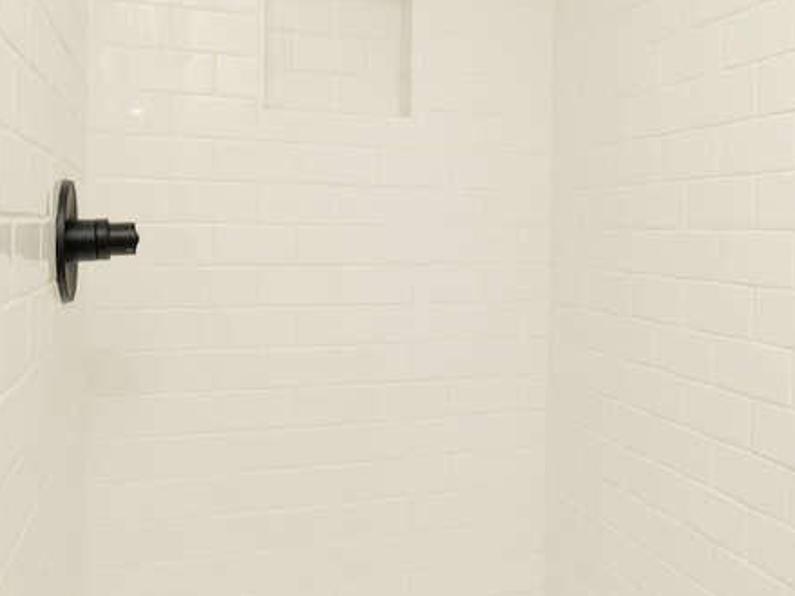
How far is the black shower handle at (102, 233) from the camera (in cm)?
109.5
